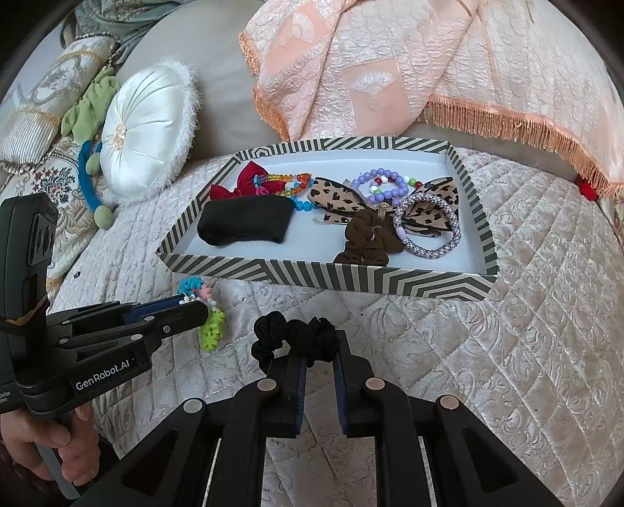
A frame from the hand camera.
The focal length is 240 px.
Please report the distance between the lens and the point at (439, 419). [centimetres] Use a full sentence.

In this image, the depth of the point at (439, 419) is roughly 6.0 cm.

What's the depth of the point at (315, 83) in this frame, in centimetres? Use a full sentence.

The depth of the point at (315, 83) is 31.2 cm.

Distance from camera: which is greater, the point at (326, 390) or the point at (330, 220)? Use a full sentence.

Between the point at (326, 390) and the point at (330, 220), the object deeper in the scene is the point at (330, 220).

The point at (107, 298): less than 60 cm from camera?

yes

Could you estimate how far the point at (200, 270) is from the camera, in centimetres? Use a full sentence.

The estimated depth of the point at (200, 270) from the camera is 22.9 cm.

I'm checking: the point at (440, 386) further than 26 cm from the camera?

no

